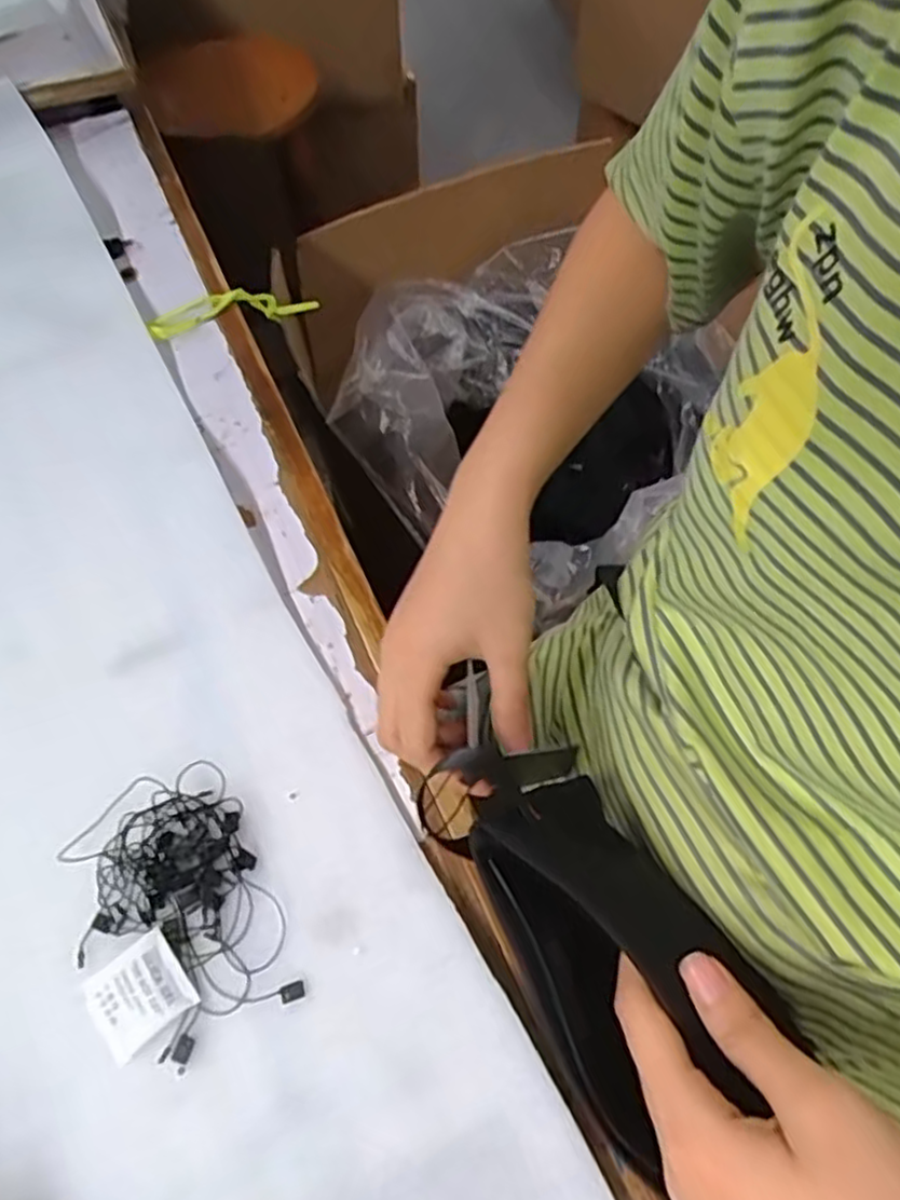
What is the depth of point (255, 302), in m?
0.58
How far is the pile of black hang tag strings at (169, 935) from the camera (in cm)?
35.3
